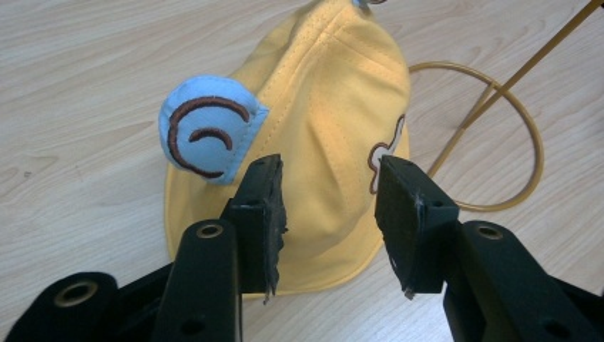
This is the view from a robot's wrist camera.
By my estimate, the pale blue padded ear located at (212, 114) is 11.6 cm from the camera.
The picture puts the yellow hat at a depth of 15.5 cm.
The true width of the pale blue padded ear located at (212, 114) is 3.7 cm.
